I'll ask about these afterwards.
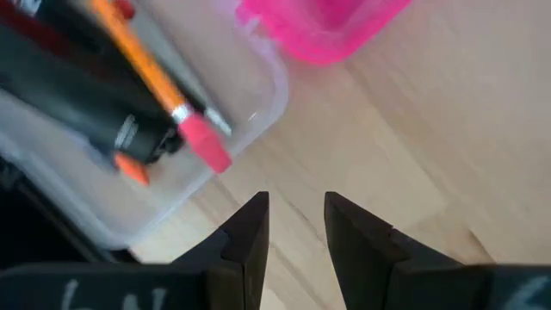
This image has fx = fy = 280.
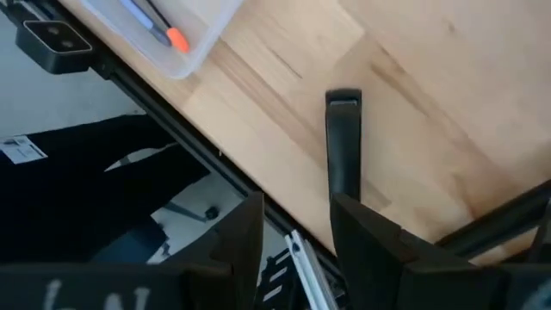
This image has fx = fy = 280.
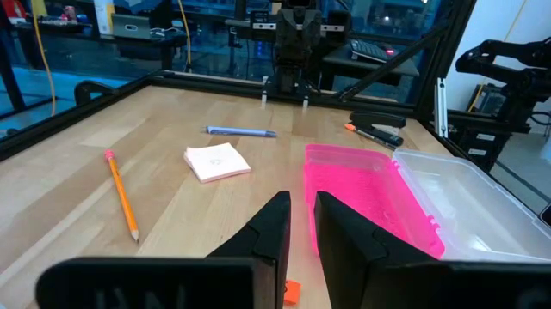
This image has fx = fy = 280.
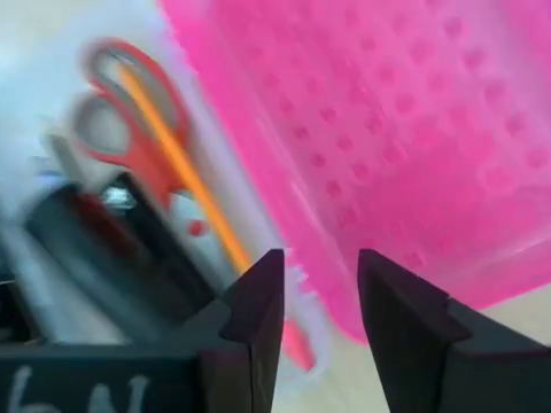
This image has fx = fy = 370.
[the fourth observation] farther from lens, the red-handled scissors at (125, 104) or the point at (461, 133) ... red-handled scissors at (125, 104)
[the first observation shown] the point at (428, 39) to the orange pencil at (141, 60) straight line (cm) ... 13.5
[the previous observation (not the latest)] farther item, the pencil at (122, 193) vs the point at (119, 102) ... point at (119, 102)
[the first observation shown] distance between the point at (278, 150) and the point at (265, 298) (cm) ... 10.7
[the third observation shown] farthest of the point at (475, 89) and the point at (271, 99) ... point at (475, 89)
